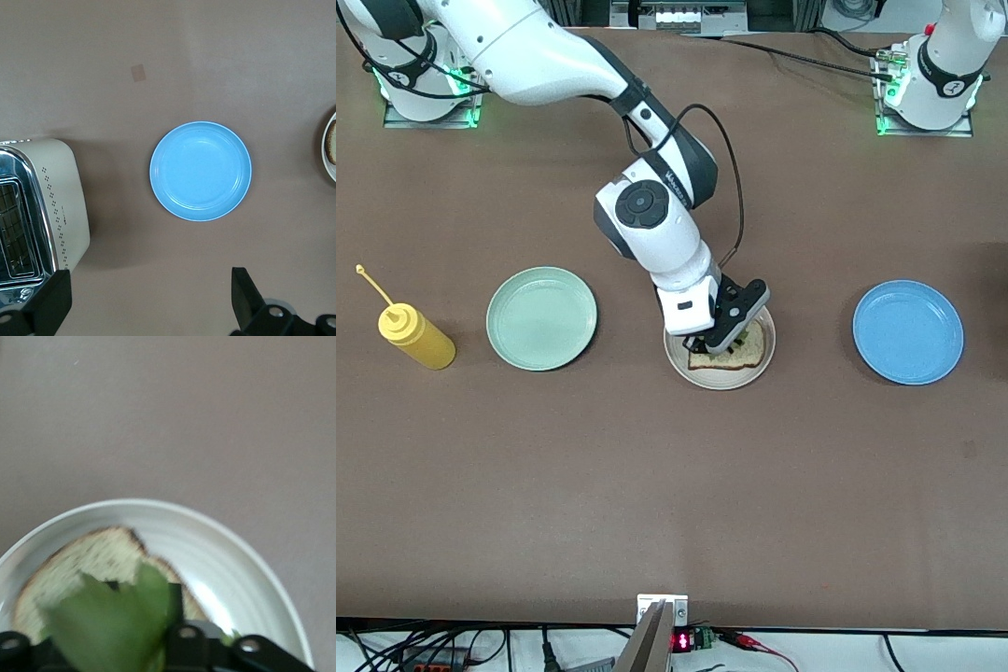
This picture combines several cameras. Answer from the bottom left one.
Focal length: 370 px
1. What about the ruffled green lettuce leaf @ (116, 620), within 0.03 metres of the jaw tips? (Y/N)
N
